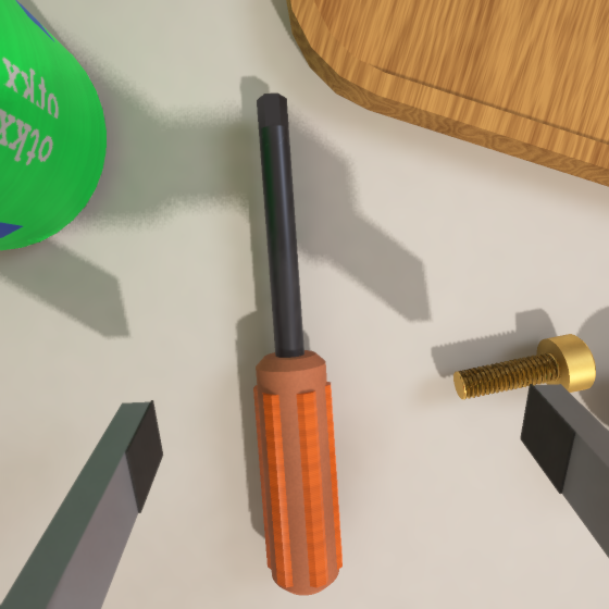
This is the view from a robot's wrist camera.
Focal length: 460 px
Q: Could you estimate how far the bolt at pixel x=547, y=367 is from the camera, in meters? Number only.
A: 0.15
Q: Please tell me the depth of the surface at x=588, y=95 as seen from the camera. [meters] Number only.
A: 0.16
Q: Checking: how far is the screwdriver at pixel x=293, y=396 from my camera right now, in meters? Number only.
A: 0.14
